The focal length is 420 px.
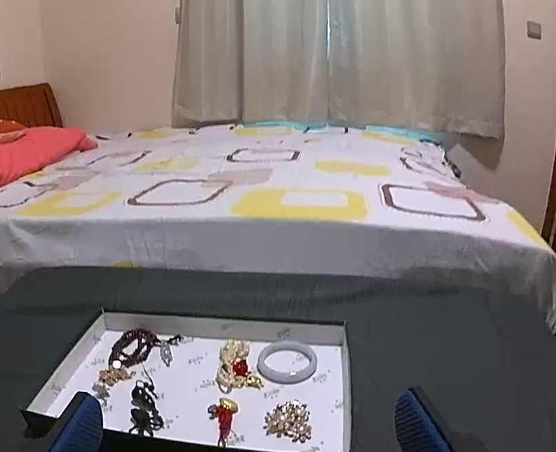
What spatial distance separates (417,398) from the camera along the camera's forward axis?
101 mm

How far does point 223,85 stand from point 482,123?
4.238 feet

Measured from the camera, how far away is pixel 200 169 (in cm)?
117.1

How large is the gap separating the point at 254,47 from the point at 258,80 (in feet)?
0.556

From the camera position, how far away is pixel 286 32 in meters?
1.859

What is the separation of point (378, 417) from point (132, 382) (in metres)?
0.273

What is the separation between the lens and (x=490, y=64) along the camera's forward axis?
5.759 feet

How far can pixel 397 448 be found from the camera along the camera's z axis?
1.114 ft

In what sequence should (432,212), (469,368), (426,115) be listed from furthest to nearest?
(426,115), (432,212), (469,368)

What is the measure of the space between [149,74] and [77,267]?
1.656 metres

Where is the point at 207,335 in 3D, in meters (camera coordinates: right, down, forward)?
(-0.088, 0.137, 0.509)

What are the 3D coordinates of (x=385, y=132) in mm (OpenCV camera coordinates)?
(516, -455, 1936)

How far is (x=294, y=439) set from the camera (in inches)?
13.94

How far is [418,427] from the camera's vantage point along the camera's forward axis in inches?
3.73

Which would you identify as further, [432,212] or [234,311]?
[432,212]

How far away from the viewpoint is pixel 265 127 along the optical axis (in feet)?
6.592

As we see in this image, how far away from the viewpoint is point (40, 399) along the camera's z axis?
0.364 meters

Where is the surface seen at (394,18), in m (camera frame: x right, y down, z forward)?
(0.552, -0.988, 1.744)

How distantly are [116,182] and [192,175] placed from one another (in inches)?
8.55

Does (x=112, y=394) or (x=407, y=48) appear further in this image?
(x=407, y=48)

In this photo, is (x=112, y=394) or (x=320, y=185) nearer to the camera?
(x=112, y=394)

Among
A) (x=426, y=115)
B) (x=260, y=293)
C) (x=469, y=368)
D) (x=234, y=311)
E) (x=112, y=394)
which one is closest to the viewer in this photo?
(x=112, y=394)

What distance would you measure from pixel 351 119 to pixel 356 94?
4.88 inches
